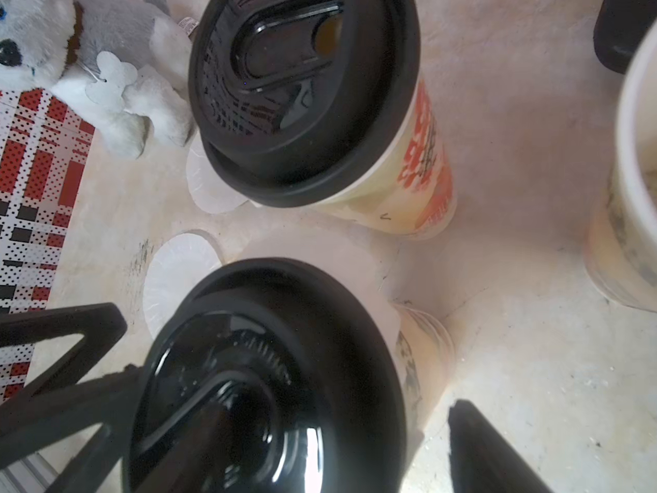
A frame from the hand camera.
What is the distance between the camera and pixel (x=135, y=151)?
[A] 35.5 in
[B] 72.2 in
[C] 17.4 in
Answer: C
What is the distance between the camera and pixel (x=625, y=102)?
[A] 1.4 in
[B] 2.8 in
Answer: B
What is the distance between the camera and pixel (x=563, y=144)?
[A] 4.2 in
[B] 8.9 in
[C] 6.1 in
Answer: B
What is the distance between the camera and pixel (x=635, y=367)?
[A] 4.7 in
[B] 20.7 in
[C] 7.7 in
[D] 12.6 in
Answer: C
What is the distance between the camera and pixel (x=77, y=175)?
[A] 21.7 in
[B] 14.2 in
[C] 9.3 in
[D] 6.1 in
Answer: A
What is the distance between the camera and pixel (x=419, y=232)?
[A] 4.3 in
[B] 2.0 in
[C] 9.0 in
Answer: C
